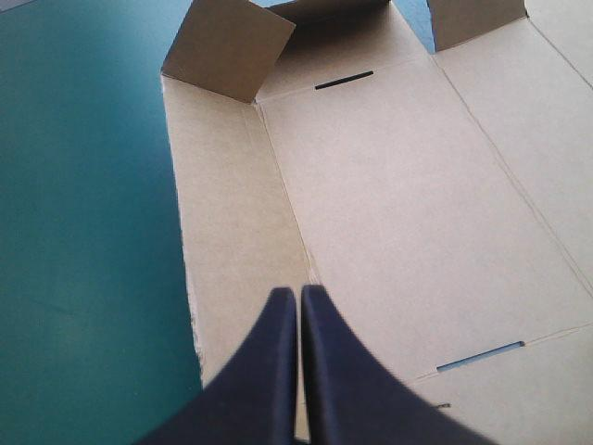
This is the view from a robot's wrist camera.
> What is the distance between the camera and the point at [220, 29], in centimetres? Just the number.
37.5
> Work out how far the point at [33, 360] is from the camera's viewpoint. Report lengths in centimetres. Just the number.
32.5
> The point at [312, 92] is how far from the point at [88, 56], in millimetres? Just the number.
258
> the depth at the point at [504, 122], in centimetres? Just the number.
38.9
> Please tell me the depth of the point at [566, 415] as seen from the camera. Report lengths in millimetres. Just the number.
268
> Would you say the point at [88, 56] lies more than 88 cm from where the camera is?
Nope.
